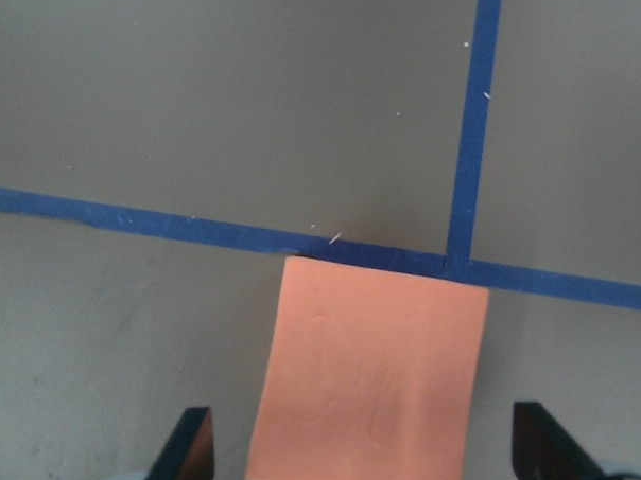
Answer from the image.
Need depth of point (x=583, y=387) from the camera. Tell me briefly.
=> Looking through the camera, point (x=583, y=387) is about 198 mm away.
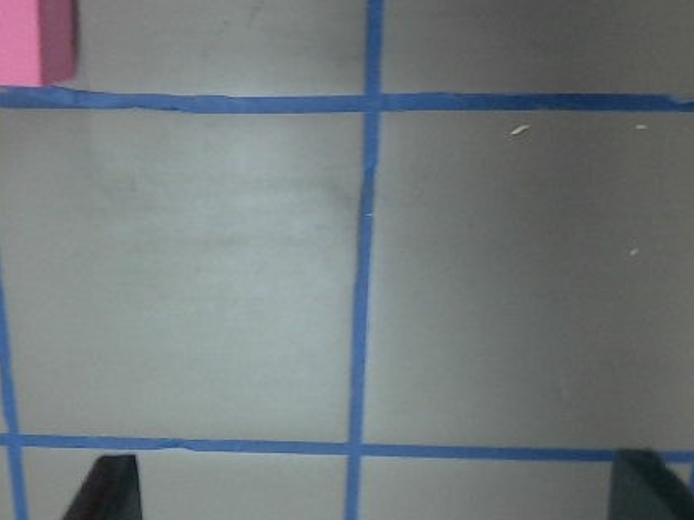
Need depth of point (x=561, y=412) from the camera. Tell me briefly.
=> Looking through the camera, point (x=561, y=412) is about 540 mm away.
